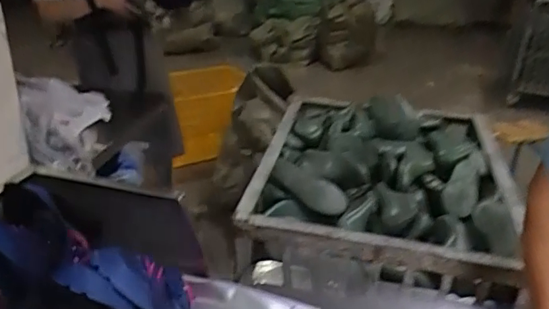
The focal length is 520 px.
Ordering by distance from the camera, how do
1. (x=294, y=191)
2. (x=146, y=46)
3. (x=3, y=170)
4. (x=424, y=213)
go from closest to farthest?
1. (x=3, y=170)
2. (x=424, y=213)
3. (x=294, y=191)
4. (x=146, y=46)

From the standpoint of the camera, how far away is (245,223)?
102.6 centimetres

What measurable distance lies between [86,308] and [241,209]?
0.36 metres

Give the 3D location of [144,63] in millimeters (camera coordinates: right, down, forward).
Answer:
(-655, -456, 2598)

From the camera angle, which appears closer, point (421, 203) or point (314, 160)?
point (421, 203)

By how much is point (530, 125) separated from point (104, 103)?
1.73 m

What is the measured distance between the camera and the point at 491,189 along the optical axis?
124.5 centimetres

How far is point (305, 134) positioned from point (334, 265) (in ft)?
1.75

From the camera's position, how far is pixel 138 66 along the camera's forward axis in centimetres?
267.8

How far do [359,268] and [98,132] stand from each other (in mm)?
945

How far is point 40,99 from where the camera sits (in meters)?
1.07

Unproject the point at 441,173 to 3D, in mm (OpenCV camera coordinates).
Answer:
(420, 47, 1298)

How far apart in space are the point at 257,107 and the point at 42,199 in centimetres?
159.6

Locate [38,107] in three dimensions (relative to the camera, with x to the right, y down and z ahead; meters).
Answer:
(-0.490, -0.098, 1.072)

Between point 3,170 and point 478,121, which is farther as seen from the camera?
point 478,121

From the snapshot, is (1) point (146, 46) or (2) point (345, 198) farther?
(1) point (146, 46)

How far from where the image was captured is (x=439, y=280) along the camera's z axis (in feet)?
3.24

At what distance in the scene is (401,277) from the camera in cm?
101.9

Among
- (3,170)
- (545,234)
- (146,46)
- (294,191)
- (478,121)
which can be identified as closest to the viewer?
(545,234)

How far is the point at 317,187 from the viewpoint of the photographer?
1291 millimetres

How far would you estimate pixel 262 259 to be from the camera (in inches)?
42.04

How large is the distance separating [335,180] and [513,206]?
42.0 centimetres

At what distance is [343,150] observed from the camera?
1365 mm
